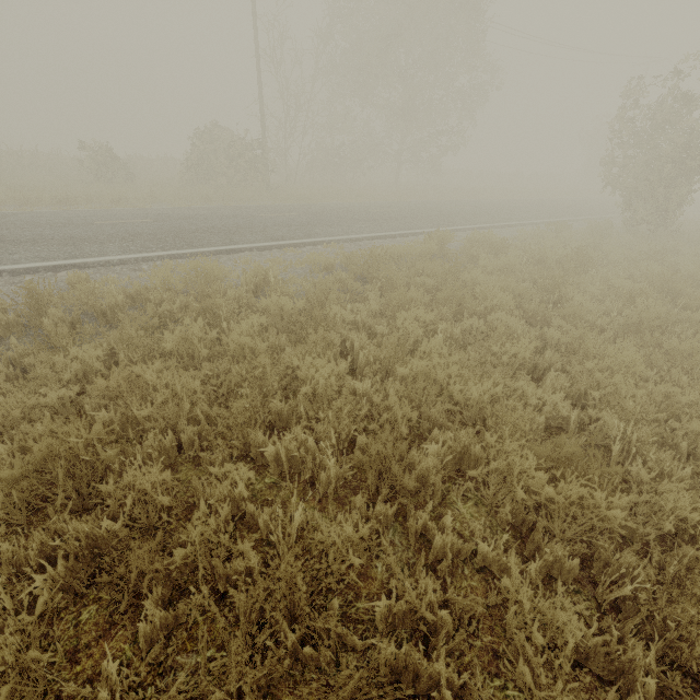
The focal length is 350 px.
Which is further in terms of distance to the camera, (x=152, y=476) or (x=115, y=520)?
(x=115, y=520)

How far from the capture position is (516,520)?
2.90 metres

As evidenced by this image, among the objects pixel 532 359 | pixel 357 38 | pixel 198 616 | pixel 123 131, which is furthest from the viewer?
pixel 123 131

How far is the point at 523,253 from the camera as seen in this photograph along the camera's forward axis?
1016cm

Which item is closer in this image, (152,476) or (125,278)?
(152,476)

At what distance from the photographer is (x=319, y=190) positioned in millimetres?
21656

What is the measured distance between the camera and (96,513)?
2.73m

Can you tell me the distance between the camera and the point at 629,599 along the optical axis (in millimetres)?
2326

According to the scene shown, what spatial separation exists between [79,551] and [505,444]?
10.4 feet

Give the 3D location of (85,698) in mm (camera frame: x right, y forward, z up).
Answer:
(-1422, 1884, -1875)

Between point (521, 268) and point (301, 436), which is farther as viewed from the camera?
point (521, 268)

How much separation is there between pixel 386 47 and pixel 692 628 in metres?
25.6

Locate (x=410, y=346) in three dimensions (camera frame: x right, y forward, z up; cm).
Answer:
(88, 505, 6)

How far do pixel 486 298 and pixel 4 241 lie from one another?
10595mm

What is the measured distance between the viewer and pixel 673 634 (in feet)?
6.64

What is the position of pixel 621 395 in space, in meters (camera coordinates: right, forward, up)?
(3.05, 3.92, -0.51)

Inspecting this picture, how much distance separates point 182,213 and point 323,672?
13.4 meters

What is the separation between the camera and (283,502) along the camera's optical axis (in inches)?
118

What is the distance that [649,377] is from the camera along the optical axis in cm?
471

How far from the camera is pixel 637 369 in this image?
4035mm

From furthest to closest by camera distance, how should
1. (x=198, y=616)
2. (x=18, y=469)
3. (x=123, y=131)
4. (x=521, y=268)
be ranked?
(x=123, y=131) → (x=521, y=268) → (x=18, y=469) → (x=198, y=616)
